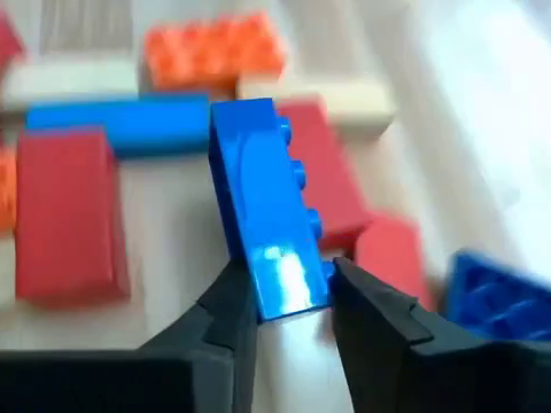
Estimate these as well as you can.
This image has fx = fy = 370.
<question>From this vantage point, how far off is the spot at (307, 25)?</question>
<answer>That's 22.4 cm.</answer>
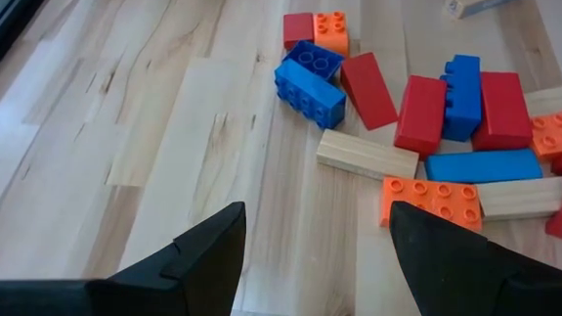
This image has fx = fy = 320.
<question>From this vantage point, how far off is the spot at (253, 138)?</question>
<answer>That's 27.9 cm.</answer>
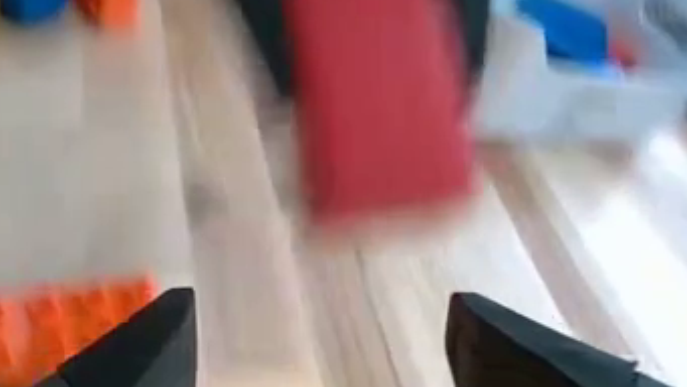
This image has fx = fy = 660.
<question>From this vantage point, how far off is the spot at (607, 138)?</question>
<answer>That's 44.1 cm.</answer>
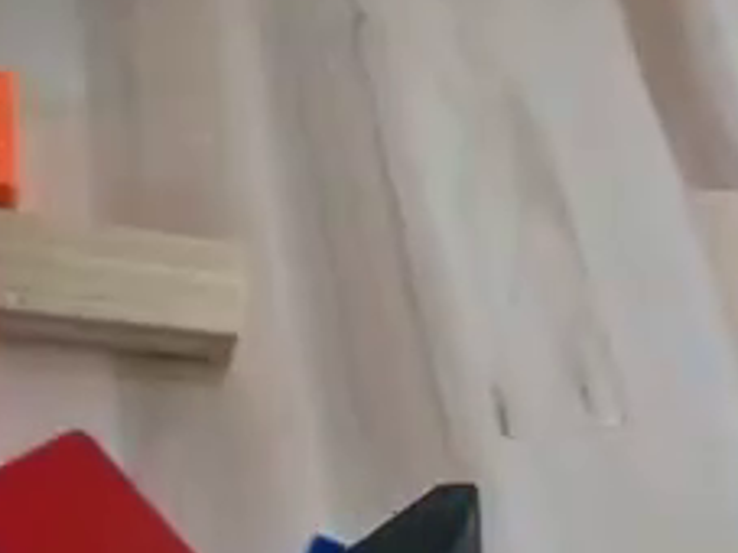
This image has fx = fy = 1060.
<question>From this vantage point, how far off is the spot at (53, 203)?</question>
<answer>That's 27.7 cm.</answer>
